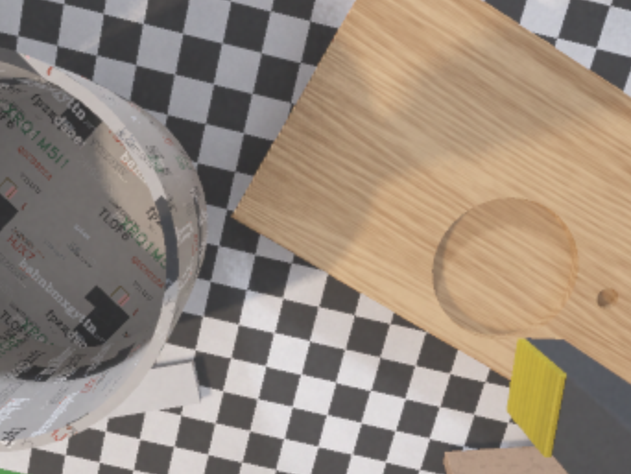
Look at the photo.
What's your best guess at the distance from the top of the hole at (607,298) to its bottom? 4 mm
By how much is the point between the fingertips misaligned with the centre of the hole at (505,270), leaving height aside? 83 mm
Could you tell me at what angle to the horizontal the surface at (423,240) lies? 0°
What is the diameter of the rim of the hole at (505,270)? 50 mm
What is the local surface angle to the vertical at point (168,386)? 90°
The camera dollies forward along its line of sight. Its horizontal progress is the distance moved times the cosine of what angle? 81°
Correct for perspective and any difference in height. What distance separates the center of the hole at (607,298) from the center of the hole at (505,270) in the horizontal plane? 38 mm
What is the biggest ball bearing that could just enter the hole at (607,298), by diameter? 8 mm
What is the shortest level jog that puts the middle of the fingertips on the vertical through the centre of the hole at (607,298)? 119 mm
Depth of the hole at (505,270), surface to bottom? 5 mm
